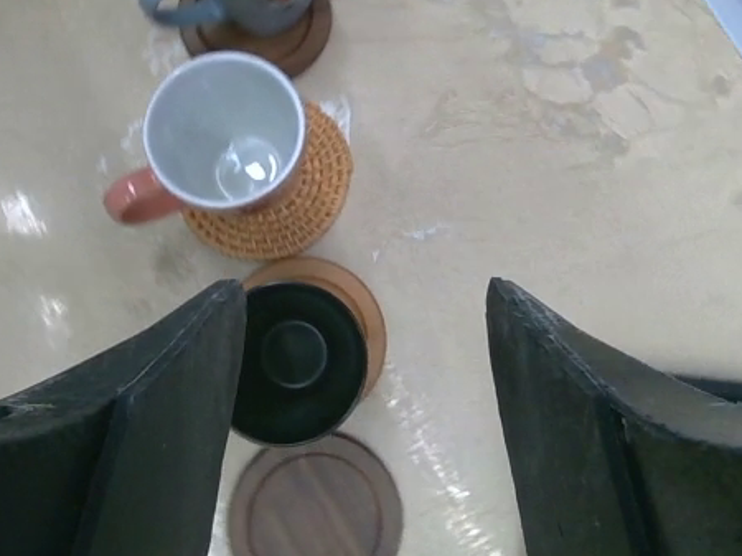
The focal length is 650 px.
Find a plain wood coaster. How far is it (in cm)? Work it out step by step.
Position in the image: (315, 510)
Edge pixels: (230, 518), (403, 518)
Span in pixels = 403 - 230 = 173 px
True span ~ 8.9 cm
Distance = focal length * true span / span in pixels = 650 * 8.9 / 173 = 33.4 cm
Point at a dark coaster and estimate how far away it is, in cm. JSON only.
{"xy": [294, 50], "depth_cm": 37.7}
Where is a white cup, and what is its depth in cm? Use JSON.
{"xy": [223, 136], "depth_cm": 34.2}
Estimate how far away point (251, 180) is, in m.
0.356
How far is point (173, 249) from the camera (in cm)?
35.9
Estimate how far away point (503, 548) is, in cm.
34.2
